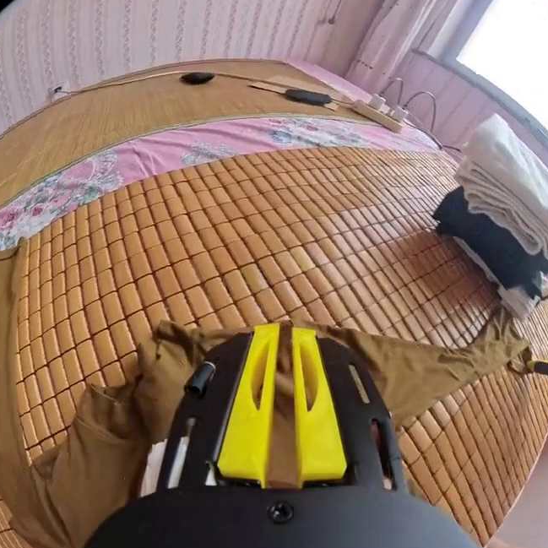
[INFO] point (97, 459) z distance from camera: 0.164 meters
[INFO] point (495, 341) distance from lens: 0.339 meters
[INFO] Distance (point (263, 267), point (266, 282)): 0.024 meters
